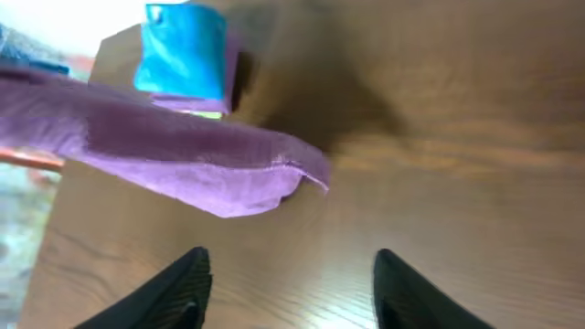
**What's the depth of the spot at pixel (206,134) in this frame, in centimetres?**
About 21.2 centimetres

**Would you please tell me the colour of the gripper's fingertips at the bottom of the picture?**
The gripper's fingertips are black.

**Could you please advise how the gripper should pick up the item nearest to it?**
Pinch it gently by the edge.

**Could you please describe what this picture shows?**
A purple cloth reaches in from the left above a brown wooden surface, with a bright blue folded item behind it and two dark gripper fingertips at the bottom edge.

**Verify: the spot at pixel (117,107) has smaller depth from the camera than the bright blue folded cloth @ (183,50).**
Yes

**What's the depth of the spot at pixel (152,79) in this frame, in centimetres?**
About 43.3 centimetres

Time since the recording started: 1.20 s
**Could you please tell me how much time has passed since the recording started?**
1.20 seconds have passed since the recording started.

